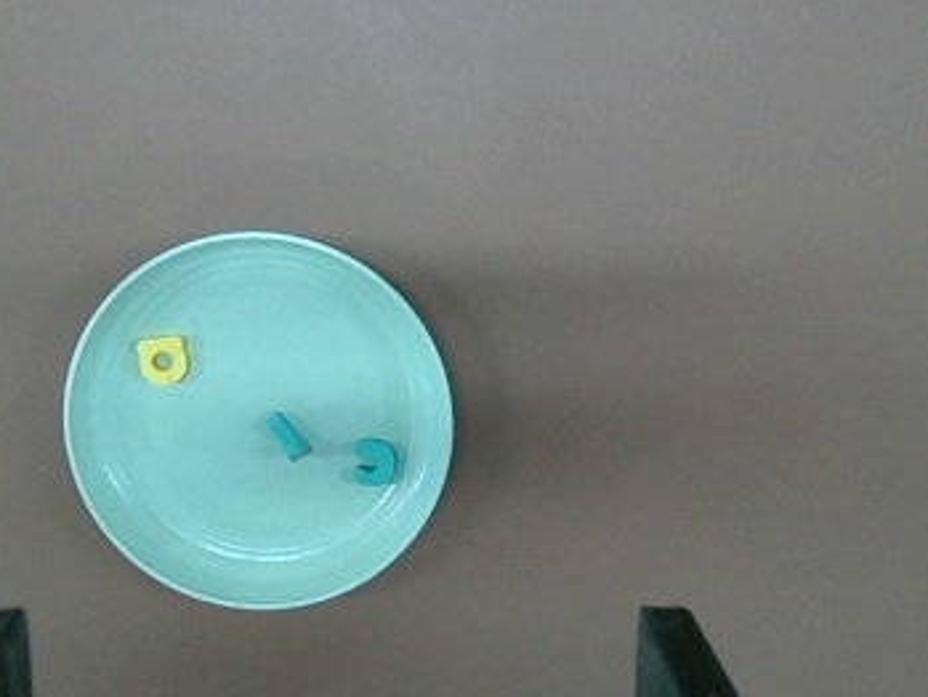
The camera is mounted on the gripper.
Q: How far away does the green plate @ (259, 522) sit from the point where this was shot?
A: About 547 millimetres
Q: Is the green plate @ (259, 522) on the left or right of the gripper as seen in the photo?
A: Left
